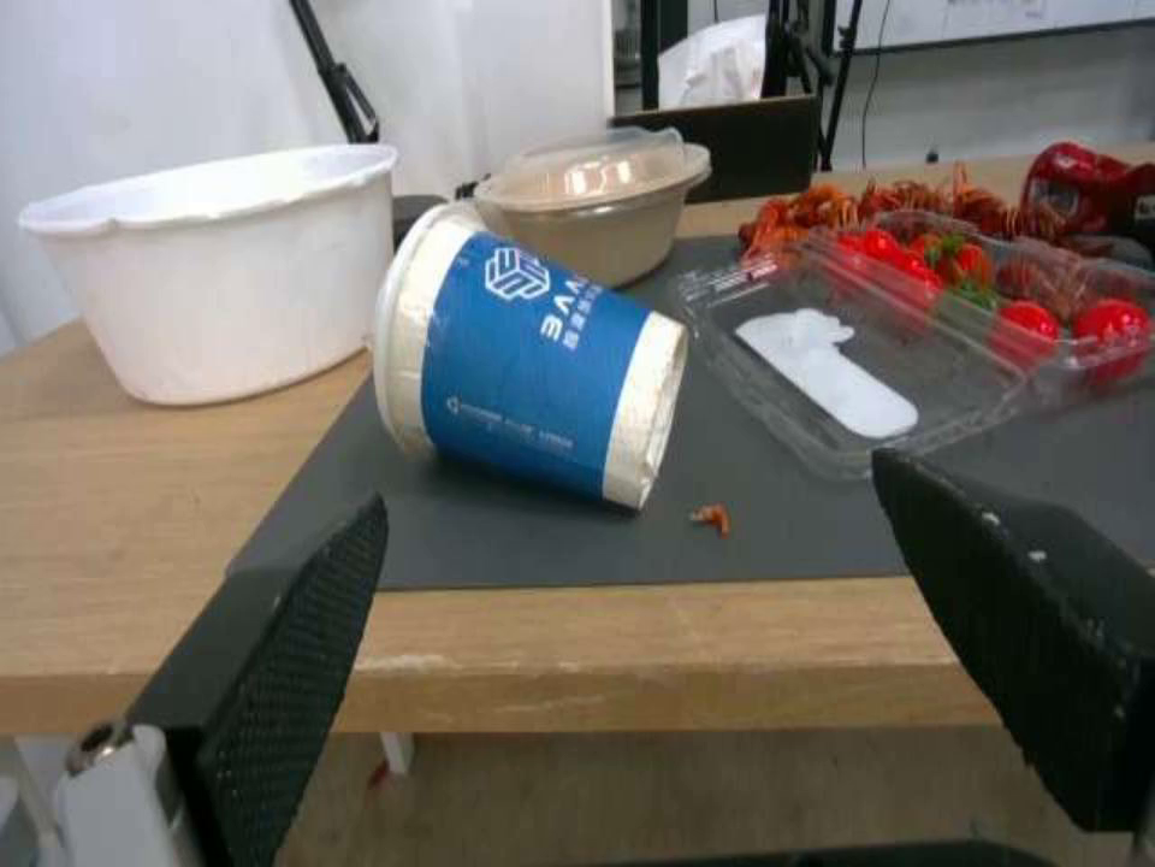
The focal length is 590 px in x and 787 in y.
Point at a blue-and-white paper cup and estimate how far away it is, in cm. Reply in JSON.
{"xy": [515, 365], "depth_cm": 23.2}
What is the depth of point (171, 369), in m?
0.353
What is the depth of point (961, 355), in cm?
29.3
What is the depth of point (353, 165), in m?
0.483
